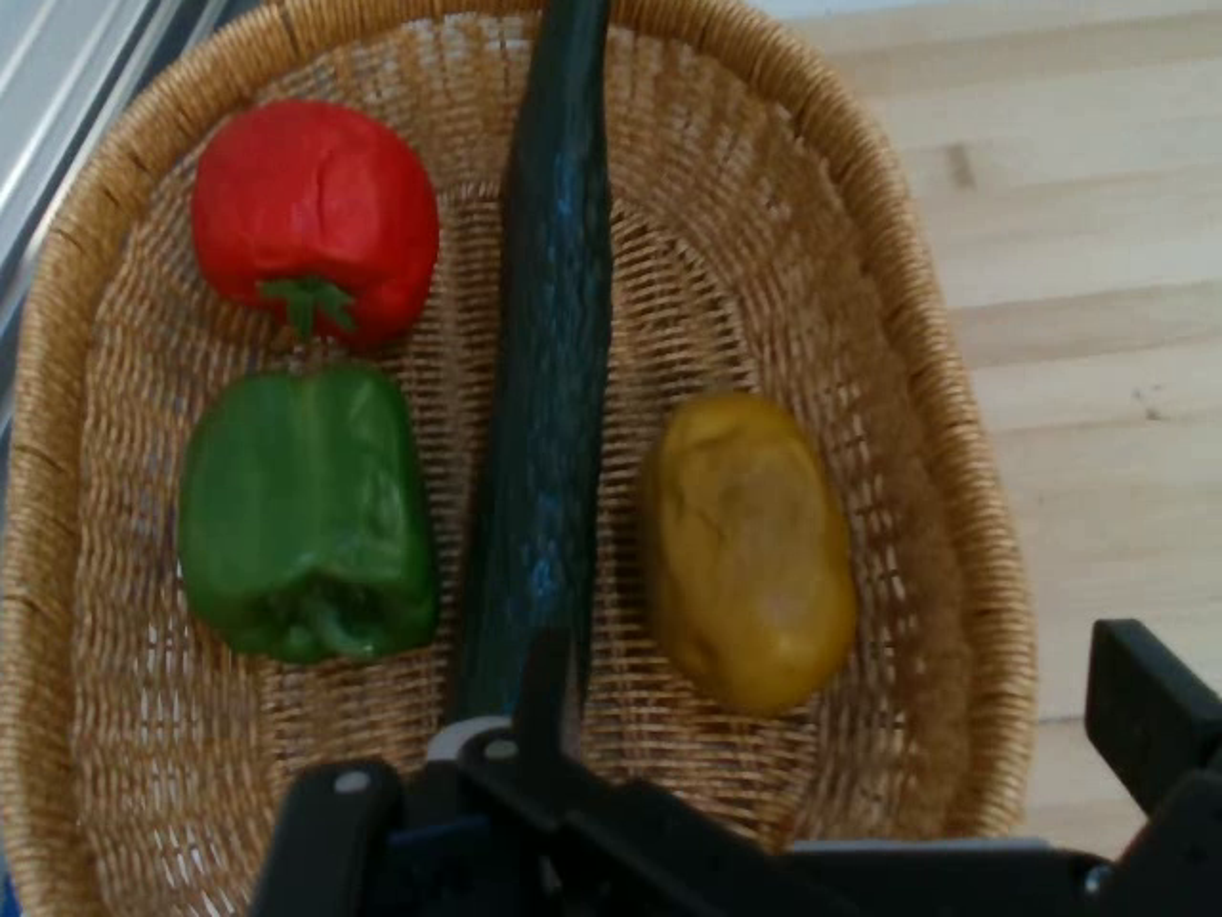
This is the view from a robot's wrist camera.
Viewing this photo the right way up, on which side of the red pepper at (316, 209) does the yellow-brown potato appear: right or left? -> Right
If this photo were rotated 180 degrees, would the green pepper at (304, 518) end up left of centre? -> No
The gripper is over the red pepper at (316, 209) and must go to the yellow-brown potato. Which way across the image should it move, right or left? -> Right
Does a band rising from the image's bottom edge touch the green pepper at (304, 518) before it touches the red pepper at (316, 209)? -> Yes
